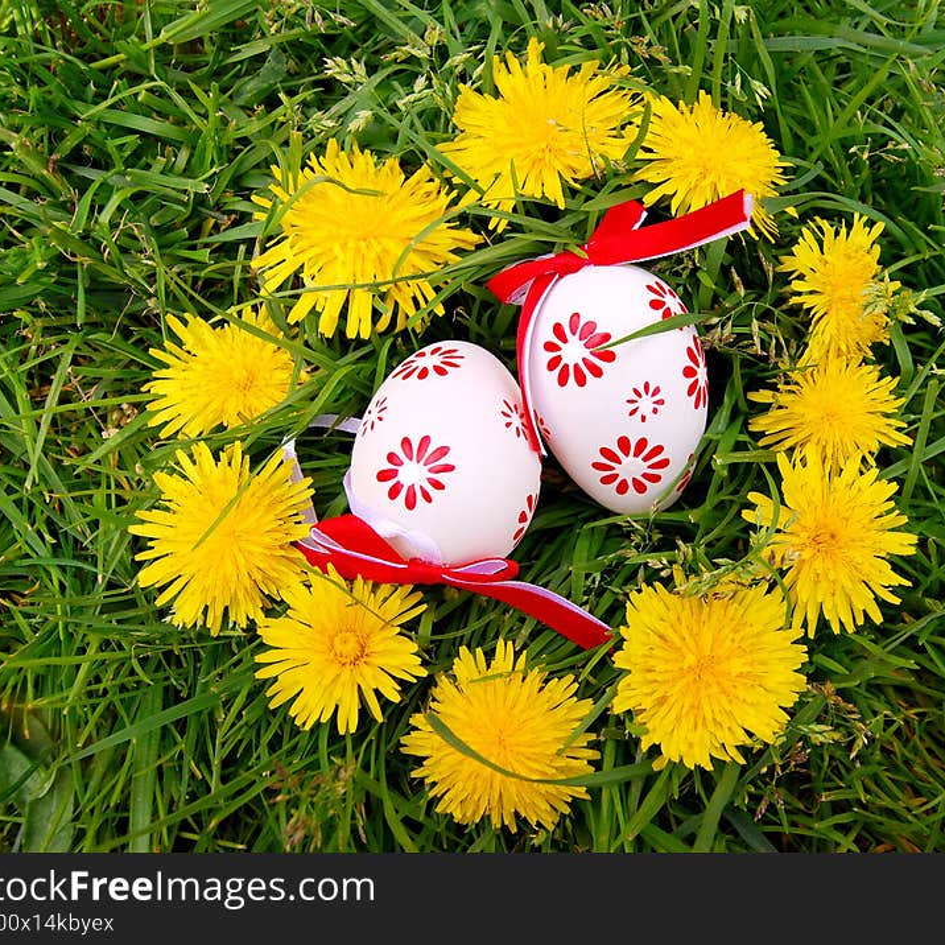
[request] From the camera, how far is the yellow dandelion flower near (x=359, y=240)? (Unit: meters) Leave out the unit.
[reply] 0.299
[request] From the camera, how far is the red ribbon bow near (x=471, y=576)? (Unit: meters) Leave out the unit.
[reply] 0.292
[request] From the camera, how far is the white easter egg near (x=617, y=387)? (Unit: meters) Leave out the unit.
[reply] 0.287
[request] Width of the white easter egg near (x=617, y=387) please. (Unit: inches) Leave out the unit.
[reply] 1.6
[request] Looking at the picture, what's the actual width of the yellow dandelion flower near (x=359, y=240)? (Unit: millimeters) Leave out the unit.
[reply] 46
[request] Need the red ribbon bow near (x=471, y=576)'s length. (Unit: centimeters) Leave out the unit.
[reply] 7.3
